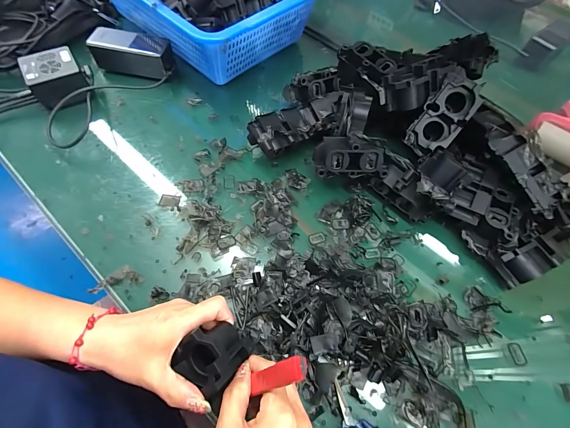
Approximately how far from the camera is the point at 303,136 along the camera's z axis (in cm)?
45.2

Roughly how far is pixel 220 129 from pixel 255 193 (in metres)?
0.145

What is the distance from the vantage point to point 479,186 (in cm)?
40.4

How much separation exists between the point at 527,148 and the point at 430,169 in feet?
0.402

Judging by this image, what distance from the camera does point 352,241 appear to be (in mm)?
407

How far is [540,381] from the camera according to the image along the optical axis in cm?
34.3

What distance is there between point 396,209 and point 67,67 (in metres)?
0.566

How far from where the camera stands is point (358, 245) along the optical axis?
40.3 cm

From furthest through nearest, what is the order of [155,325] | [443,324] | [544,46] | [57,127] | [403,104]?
1. [544,46]
2. [57,127]
3. [403,104]
4. [443,324]
5. [155,325]

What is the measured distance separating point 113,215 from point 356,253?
339 millimetres

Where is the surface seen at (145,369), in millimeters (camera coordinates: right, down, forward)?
(-115, 127, 238)

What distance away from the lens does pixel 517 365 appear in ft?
1.140

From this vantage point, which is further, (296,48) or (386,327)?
(296,48)

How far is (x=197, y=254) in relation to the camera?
0.381m

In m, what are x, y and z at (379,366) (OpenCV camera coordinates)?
(0.107, 0.173, 0.331)

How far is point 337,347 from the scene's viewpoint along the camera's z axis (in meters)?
0.315

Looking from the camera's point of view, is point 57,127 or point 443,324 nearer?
point 443,324

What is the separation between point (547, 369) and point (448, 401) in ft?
0.458

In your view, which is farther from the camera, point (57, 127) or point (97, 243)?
point (57, 127)

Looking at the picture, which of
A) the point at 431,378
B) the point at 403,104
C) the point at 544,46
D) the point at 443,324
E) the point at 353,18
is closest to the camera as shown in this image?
the point at 431,378

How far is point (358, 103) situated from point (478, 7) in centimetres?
59.5

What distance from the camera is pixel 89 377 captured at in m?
0.265

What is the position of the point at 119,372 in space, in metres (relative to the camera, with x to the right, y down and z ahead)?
(-0.136, 0.130, 0.239)
